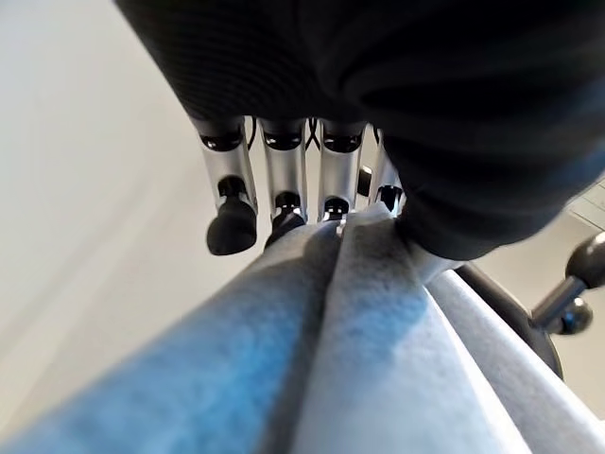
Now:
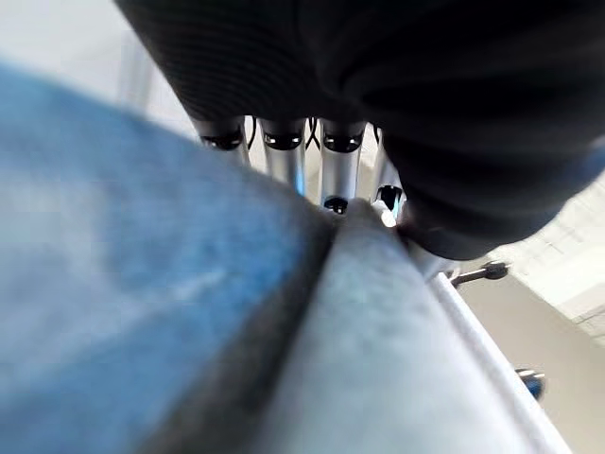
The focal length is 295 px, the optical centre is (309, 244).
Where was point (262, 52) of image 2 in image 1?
on the gripper
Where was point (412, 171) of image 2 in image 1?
on the gripper
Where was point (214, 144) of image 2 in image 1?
on the gripper
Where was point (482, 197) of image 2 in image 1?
on the gripper
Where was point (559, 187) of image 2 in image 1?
on the gripper
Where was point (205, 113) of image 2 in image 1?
on the gripper
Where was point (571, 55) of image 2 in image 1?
on the gripper
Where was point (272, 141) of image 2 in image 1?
on the gripper
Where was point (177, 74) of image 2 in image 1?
on the gripper
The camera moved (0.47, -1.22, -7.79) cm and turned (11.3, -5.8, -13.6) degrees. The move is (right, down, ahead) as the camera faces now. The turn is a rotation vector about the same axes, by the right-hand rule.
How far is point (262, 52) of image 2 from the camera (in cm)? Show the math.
Match in image 1: it moves with the camera, so can't triangulate
Estimated depth ~ 6.9 cm
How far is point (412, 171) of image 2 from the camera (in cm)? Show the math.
Match in image 1: it moves with the camera, so can't triangulate
Estimated depth ~ 7.1 cm
